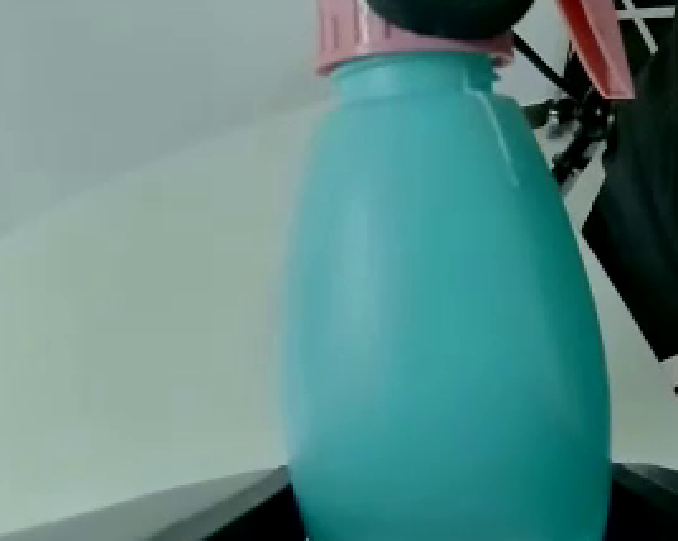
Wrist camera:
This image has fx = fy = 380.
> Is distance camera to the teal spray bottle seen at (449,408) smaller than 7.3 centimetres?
yep
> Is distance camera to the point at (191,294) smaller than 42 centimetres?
yep
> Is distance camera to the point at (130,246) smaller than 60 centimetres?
yep
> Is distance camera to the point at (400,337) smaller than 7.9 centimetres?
yep
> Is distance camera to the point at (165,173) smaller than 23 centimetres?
nope
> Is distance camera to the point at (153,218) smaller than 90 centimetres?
yep
